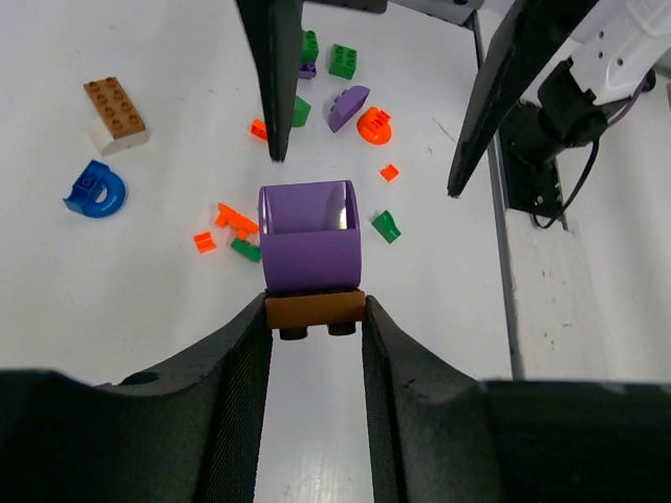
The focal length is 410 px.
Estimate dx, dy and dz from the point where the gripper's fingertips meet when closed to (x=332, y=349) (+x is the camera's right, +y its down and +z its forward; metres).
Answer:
(0.005, 0.075, 0.248)

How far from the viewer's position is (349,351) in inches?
15.83

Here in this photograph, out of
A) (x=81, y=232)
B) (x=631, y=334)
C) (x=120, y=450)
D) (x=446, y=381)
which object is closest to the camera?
(x=120, y=450)

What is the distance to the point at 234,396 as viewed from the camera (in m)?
0.09

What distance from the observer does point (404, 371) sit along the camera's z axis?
8.1 cm

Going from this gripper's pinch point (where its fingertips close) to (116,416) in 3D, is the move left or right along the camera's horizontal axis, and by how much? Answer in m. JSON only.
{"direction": "left", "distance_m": 0.019}

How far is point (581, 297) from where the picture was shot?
1.718 feet

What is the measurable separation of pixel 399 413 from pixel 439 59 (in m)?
0.66

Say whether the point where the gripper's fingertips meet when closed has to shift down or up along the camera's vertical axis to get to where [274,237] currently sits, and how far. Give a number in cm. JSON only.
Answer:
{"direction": "up", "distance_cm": 2.3}

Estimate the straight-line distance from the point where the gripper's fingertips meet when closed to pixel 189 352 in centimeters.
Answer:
6.3

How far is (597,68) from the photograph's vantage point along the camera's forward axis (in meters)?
0.42

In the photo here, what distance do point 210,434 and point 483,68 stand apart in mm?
174

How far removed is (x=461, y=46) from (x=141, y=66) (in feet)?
1.55

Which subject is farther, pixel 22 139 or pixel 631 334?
pixel 631 334

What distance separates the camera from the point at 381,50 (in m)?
0.58

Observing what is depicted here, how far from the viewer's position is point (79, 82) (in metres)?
0.42

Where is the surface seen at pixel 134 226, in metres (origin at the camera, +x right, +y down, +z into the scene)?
(-0.188, -0.026, 0.384)

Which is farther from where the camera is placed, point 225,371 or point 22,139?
point 22,139

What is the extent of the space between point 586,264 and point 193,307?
0.50 meters

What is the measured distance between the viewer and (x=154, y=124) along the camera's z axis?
16.94 inches

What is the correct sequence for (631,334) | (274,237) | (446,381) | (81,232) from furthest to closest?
(631,334) > (81,232) > (274,237) > (446,381)

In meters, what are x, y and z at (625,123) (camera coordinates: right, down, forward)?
(0.506, -0.227, 0.704)

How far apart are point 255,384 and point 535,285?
0.47 metres

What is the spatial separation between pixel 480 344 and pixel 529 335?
67mm

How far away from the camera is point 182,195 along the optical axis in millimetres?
410

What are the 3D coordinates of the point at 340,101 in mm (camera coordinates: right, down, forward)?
(7, -179, 480)

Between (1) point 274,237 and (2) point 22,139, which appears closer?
(1) point 274,237
